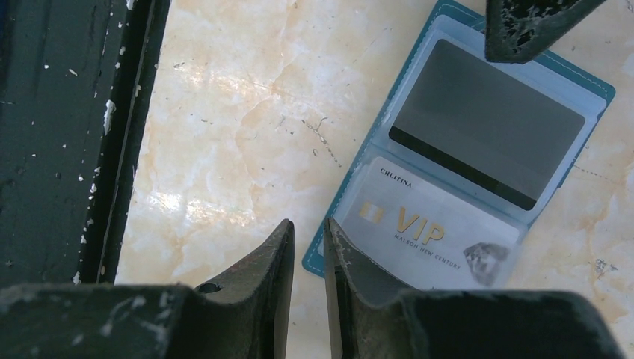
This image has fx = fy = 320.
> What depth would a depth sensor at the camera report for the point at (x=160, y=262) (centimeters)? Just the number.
18.3
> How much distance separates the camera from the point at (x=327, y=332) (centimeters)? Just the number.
18.6
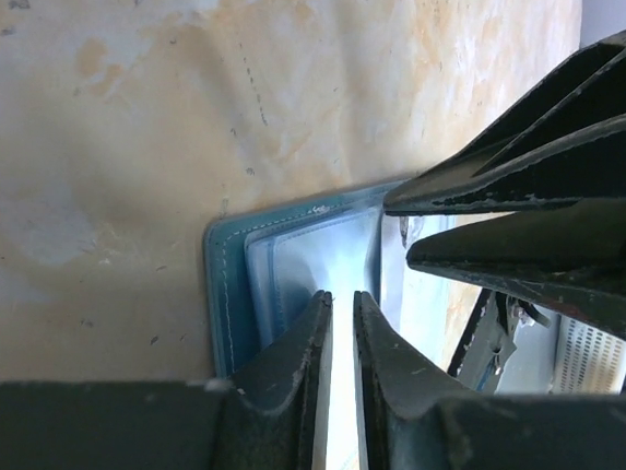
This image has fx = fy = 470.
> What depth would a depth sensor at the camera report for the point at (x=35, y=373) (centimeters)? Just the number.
8.9
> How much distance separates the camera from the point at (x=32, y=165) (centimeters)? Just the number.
8.2
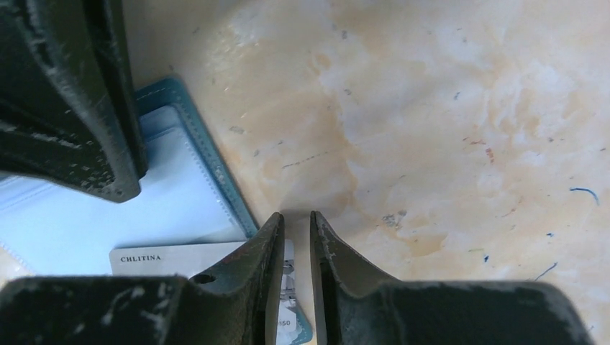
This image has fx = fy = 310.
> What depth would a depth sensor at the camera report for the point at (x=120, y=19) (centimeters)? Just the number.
9.1
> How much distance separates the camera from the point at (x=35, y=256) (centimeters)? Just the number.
14.4
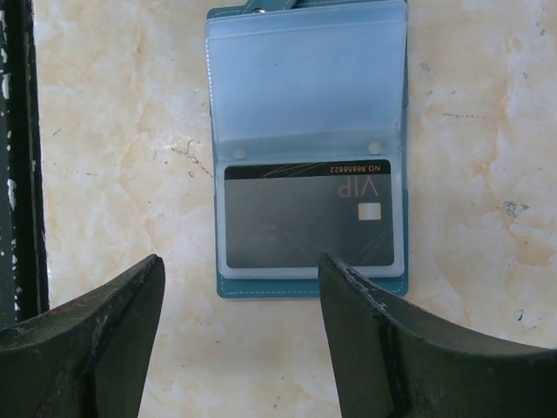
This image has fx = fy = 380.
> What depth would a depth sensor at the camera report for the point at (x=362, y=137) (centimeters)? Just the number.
19.5
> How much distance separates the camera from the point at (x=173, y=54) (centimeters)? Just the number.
20.8
